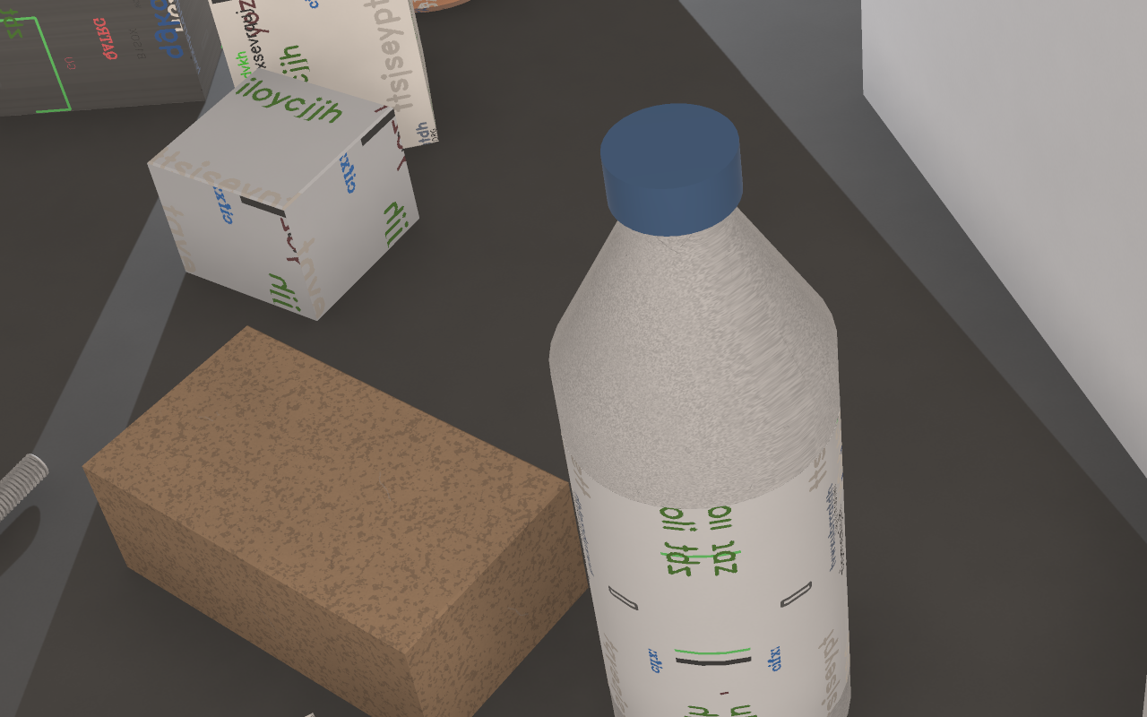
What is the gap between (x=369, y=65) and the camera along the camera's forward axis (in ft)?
2.338

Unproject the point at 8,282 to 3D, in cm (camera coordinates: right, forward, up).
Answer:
(-21.7, 71.2, 2.9)

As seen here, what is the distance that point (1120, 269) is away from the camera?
546 mm

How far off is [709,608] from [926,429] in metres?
0.168

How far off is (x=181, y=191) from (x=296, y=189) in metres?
0.050

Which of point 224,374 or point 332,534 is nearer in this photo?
point 332,534

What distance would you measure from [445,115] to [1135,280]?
31.5 cm

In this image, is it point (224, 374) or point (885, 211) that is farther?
point (885, 211)

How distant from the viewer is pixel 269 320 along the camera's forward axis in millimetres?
677

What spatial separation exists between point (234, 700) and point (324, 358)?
0.147 m

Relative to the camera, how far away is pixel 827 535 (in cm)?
45.9

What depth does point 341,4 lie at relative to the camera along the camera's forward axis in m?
0.693

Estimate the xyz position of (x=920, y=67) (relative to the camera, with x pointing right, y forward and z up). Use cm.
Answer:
(12.3, 65.9, 10.3)

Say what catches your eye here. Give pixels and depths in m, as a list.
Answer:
- box (287,191): 0.642 m

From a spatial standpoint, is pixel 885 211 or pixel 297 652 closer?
pixel 297 652

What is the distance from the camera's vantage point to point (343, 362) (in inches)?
25.79

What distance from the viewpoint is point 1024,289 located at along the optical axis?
0.624 metres

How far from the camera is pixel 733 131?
1.312 feet
